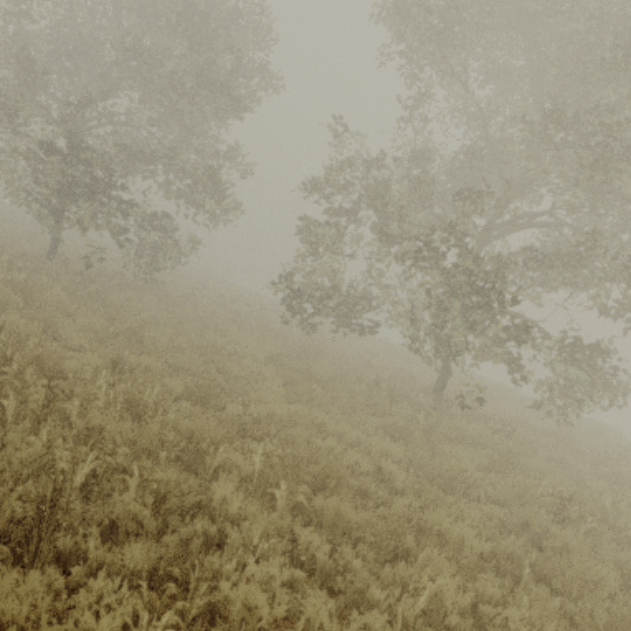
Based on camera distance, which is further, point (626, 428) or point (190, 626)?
point (626, 428)

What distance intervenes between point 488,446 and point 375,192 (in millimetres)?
7513

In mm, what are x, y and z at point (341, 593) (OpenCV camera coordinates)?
(241, 2714, 5128)

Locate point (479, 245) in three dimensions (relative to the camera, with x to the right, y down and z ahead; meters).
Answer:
(4.65, -1.97, 15.30)

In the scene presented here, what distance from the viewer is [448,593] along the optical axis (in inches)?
192

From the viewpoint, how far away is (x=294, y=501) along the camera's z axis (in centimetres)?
553

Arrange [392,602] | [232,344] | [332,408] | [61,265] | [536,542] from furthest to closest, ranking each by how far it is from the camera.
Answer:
[61,265] > [232,344] > [332,408] > [536,542] > [392,602]

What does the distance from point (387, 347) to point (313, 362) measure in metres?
12.0

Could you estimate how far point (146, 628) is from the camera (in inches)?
123

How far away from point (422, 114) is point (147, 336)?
8716mm

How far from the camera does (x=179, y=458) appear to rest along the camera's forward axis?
22.1 ft

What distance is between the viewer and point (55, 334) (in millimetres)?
9989

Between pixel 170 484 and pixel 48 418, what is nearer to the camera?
pixel 170 484

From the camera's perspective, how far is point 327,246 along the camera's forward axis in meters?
14.0

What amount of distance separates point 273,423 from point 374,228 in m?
8.57

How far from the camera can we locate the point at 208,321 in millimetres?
15914

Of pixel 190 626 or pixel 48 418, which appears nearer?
pixel 190 626

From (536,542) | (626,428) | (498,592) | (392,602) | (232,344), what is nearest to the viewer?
(392,602)

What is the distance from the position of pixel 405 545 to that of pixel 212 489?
2.16 meters

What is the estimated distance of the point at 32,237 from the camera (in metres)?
24.0

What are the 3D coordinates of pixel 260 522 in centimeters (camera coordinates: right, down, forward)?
(-52, 193, 486)

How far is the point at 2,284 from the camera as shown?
1084cm

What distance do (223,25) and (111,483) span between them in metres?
15.5
